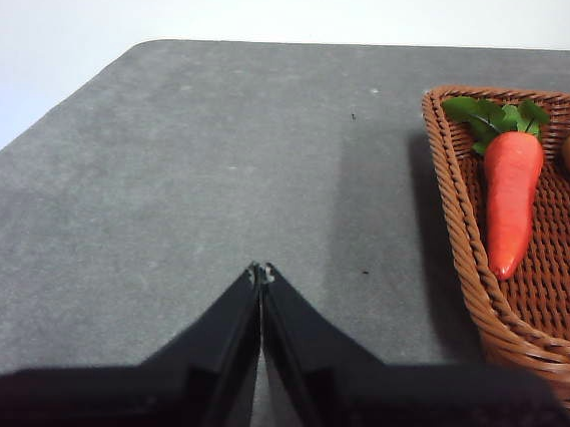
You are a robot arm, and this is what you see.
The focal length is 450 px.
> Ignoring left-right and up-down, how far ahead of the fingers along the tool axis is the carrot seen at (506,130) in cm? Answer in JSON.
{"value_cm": 25.0}
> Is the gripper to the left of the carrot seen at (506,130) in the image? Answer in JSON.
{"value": true}
